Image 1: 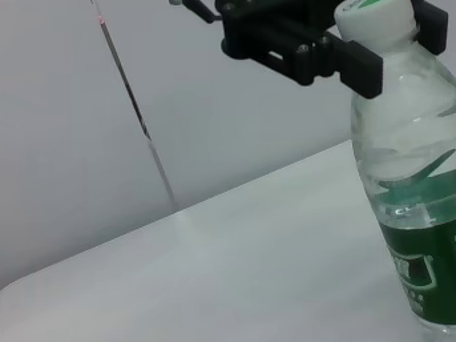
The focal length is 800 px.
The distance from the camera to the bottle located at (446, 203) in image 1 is 35 centimetres.
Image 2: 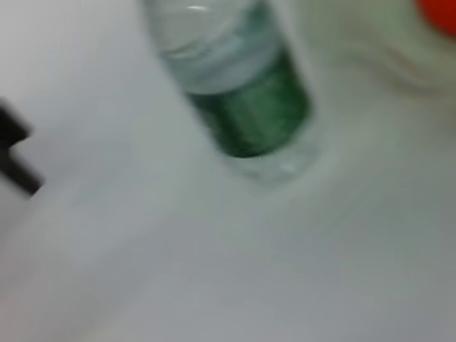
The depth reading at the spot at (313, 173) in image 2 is 44 centimetres.
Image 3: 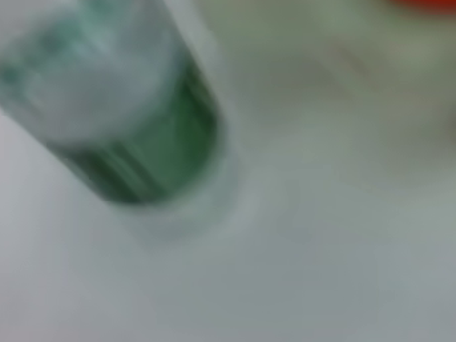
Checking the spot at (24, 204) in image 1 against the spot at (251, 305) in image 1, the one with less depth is the spot at (251, 305) in image 1.
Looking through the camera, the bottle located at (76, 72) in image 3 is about 23 centimetres away.
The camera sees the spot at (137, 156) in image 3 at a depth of 26 centimetres.
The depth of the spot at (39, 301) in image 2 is 46 centimetres.
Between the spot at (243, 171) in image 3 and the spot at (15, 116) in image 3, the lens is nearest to the spot at (15, 116) in image 3.
